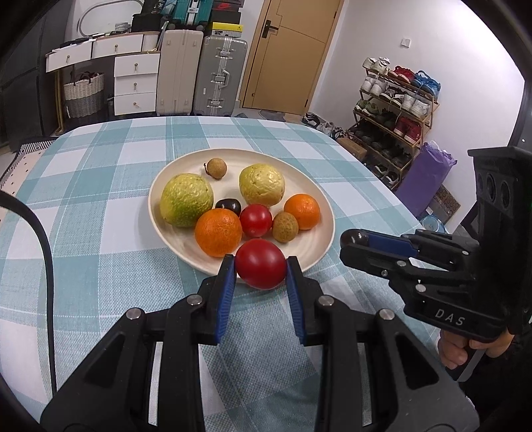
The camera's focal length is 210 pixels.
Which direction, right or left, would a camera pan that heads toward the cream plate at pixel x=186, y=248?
Left.
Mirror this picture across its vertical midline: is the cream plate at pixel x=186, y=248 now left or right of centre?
Right.
